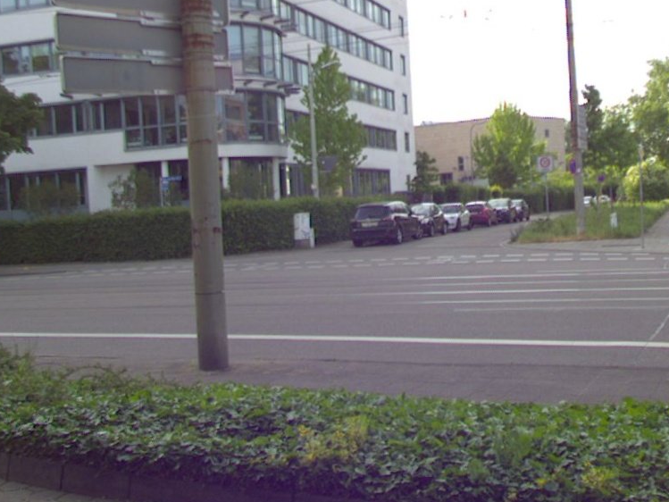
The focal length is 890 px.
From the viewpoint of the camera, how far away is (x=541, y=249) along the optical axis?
2828 cm

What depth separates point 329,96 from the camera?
139 feet

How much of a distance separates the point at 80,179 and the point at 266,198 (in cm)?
1639

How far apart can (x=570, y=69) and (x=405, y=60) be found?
4445 cm

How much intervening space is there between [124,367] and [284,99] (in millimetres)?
35129

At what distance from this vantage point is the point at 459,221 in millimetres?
43949

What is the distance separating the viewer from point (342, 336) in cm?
1211

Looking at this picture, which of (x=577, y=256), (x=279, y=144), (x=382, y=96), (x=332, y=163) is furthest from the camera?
(x=382, y=96)

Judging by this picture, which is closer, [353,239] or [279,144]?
[353,239]

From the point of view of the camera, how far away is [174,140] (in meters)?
45.3

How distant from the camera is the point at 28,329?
1535 centimetres

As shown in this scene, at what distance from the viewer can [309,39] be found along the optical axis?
180ft

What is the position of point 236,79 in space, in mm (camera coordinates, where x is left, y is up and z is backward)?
(1078, 1845, -9888)

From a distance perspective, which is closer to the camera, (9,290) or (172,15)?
(172,15)

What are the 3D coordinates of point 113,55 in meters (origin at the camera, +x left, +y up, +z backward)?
(2.18, 1.89, -8.94)

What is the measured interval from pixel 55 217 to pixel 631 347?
3598 cm

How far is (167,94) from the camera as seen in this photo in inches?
371

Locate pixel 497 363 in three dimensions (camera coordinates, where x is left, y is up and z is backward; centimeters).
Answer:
(-180, -119, -970)

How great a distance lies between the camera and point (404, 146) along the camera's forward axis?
236 ft

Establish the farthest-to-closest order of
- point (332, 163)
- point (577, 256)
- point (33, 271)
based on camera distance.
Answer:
point (332, 163)
point (33, 271)
point (577, 256)

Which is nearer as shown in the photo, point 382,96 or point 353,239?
point 353,239

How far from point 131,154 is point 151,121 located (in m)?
6.42

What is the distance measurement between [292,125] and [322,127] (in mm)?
10812
